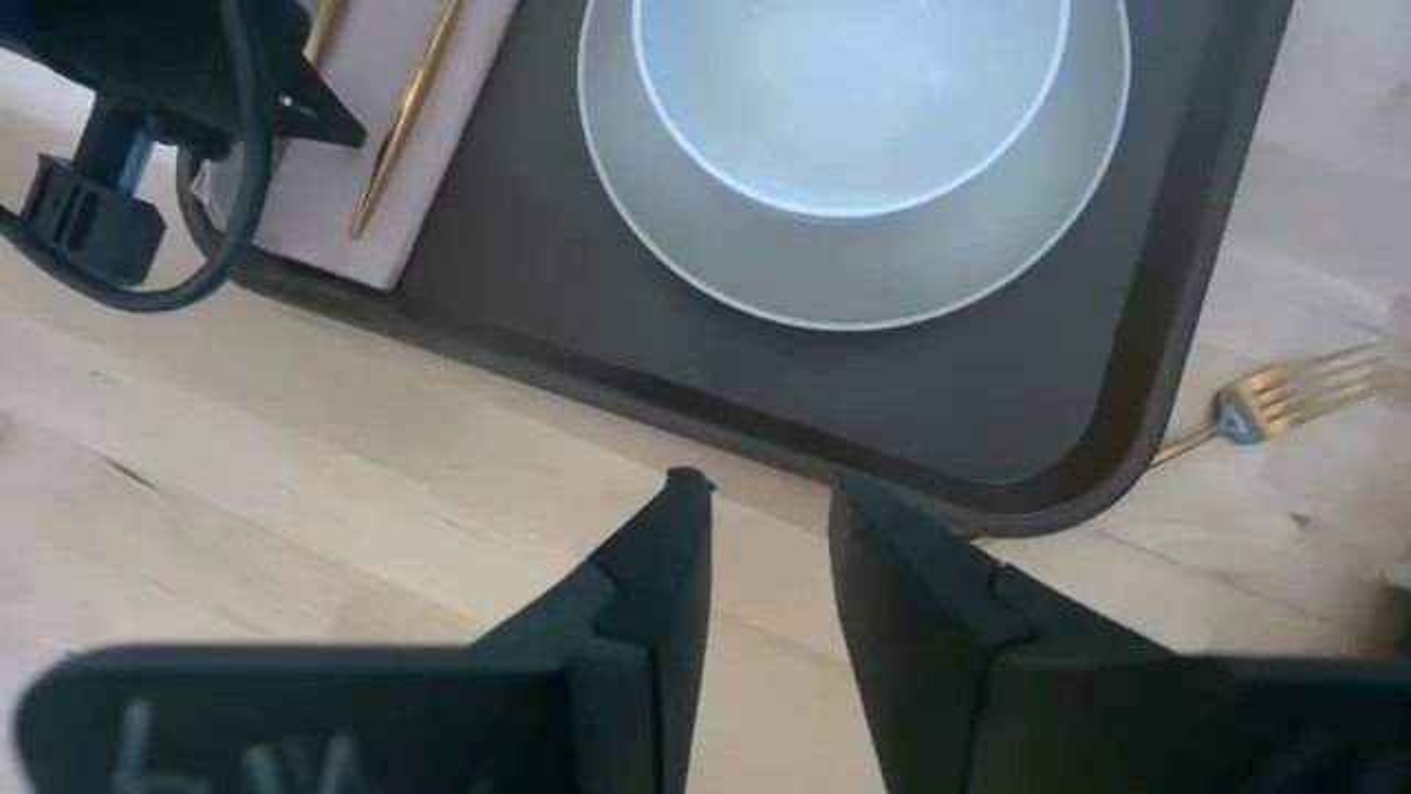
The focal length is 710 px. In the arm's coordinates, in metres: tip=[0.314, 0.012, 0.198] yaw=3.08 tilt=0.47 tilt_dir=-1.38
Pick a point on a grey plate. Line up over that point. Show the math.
Grey plate: pixel (662, 201)
Going straight down, the gripper lands at: (784, 480)
Gap right in the picture ≈ -0.050 m
Gap up in the picture ≈ 0.119 m
Picture right, in the arm's axes = (cos(yaw), sin(yaw)) = (cos(3.08), sin(3.08)) = (-0.998, 0.062)
Picture up, in the arm's axes = (-sin(yaw), cos(yaw)) = (-0.062, -0.998)
Move = gap right × picture right + gap up × picture up = -0.050 × (-0.998, 0.062) + 0.119 × (-0.062, -0.998) = (0.043, -0.122) m
Goal = tip + move = (0.314, 0.012) + (0.043, -0.122) = (0.357, -0.110) m
Length of the move = √(0.043² + (-0.122)²) = 0.129 m
Lined up before the move (within 0.02 m)? 0.129 ≥ 0.02, so no
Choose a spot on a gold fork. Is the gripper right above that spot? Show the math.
Gold fork: pixel (1290, 398)
Going straight down, the gripper lands at: (784, 480)
Gap right in the picture ≈ 0.212 m
Gap up in the picture ≈ 0.034 m
Picture right, in the arm's axes = (cos(yaw), sin(yaw)) = (cos(3.08), sin(3.08)) = (-0.998, 0.062)
Picture up, in the arm's axes = (-sin(yaw), cos(yaw)) = (-0.062, -0.998)
Move = gap right × picture right + gap up × picture up = 0.212 × (-0.998, 0.062) + 0.034 × (-0.062, -0.998) = (-0.214, -0.021) m
Goal = tip + move = (0.314, 0.012) + (-0.214, -0.021) = (0.100, -0.009) m
Length of the move = √((-0.214)² + (-0.021)²) = 0.215 m
Lined up (within 0.02 m)? 0.215 ≥ 0.02, so no
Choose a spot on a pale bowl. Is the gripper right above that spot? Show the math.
Pale bowl: pixel (849, 89)
Going straight down, the gripper lands at: (784, 480)
Gap right in the picture ≈ 0.031 m
Gap up in the picture ≈ 0.167 m
Picture right, in the arm's axes = (cos(yaw), sin(yaw)) = (cos(3.08), sin(3.08)) = (-0.998, 0.062)
Picture up, in the arm's axes = (-sin(yaw), cos(yaw)) = (-0.062, -0.998)
Move = gap right × picture right + gap up × picture up = 0.031 × (-0.998, 0.062) + 0.167 × (-0.062, -0.998) = (-0.041, -0.165) m
Goal = tip + move = (0.314, 0.012) + (-0.041, -0.165) = (0.273, -0.153) m
Length of the move = √((-0.041)² + (-0.165)²) = 0.170 m
Lined up (within 0.02 m)? 0.170 ≥ 0.02, so no
